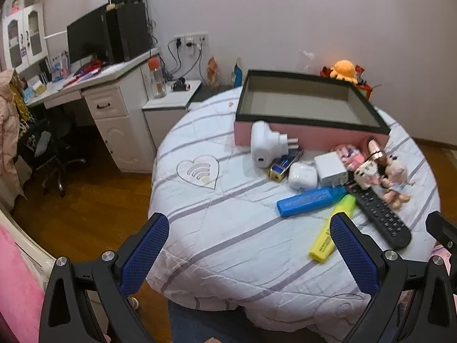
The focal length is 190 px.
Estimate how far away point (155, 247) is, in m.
0.088
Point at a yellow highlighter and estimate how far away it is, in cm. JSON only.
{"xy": [323, 247], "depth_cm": 18.4}
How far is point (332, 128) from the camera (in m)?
0.291
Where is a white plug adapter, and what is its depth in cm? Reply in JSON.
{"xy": [268, 144], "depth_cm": 26.8}
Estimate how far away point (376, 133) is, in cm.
28.6
